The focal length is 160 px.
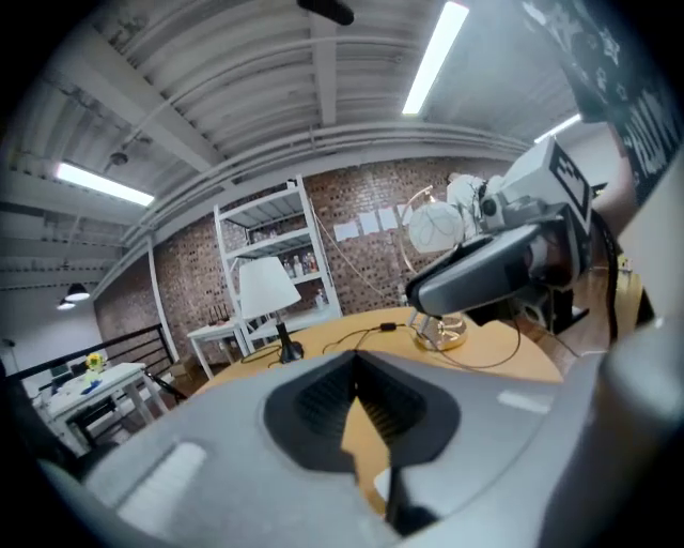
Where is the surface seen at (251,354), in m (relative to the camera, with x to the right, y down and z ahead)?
(-0.413, 0.362, 0.595)

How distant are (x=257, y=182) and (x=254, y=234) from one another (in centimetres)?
72.5

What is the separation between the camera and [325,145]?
159.2 centimetres

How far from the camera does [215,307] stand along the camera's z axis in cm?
180.7

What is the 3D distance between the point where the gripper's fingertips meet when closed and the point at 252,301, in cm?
42.3

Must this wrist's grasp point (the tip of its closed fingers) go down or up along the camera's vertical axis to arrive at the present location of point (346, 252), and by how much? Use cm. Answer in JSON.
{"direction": "up", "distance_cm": 29.6}

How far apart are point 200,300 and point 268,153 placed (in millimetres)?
2177

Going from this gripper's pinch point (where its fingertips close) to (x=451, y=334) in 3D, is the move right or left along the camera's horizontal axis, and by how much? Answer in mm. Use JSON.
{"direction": "right", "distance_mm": 257}

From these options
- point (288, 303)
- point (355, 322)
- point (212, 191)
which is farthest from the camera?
point (212, 191)

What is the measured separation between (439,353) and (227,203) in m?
2.619

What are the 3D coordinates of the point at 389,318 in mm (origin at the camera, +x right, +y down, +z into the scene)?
(185, 200, 662)

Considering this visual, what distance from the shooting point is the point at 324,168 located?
73.27 inches

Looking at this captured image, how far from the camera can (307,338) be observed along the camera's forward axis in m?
0.660

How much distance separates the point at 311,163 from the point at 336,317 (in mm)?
1922

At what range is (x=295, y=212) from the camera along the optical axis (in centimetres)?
181.9

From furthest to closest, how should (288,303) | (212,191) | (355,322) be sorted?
(212,191)
(355,322)
(288,303)

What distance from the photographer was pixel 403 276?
6.507 feet

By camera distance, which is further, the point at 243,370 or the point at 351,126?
the point at 351,126

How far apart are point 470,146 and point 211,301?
485.8 centimetres

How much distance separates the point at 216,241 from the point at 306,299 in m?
1.484

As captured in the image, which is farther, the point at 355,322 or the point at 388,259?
the point at 388,259

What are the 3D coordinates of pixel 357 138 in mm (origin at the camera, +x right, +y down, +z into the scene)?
(128, -1558, 1554)

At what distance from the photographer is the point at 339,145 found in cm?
160.6

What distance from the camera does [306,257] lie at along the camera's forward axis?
1504 millimetres

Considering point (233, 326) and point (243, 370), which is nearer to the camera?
point (243, 370)

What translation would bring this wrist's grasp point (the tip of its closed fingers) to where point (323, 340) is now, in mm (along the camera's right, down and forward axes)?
(-100, 220, 493)

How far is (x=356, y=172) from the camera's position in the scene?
74.87 inches
